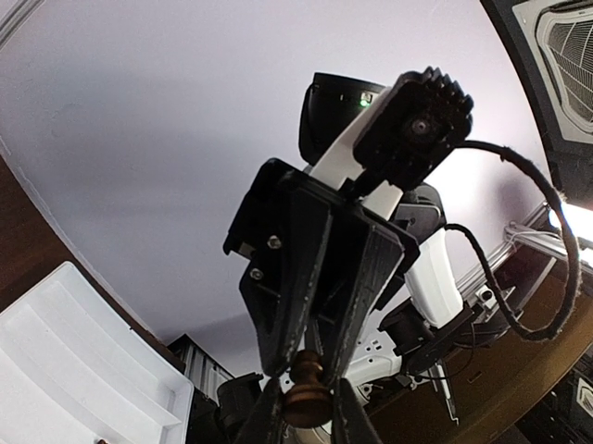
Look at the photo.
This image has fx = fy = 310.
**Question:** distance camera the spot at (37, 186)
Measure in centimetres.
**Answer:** approx. 42.7 centimetres

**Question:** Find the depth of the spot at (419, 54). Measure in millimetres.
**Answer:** approx. 512 millimetres

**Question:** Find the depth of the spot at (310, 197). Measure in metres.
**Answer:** approx. 0.144 metres

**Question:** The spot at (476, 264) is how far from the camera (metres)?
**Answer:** approx. 0.671 metres

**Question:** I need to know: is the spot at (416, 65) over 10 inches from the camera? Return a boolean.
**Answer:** true

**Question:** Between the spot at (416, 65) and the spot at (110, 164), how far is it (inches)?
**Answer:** approx. 23.1 inches

